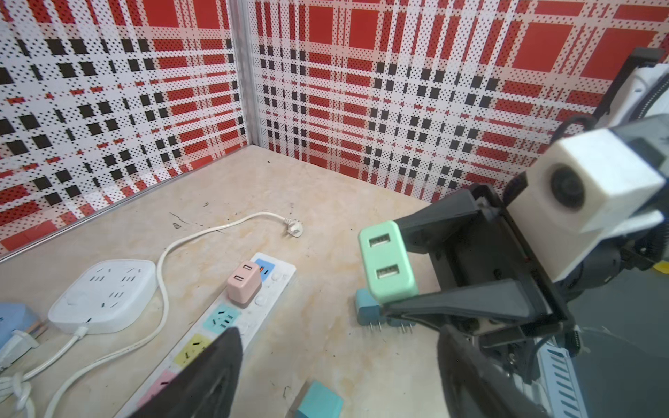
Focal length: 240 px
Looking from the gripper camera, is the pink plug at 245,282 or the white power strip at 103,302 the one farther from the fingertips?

The white power strip.

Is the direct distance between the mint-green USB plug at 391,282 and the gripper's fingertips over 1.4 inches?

Yes.

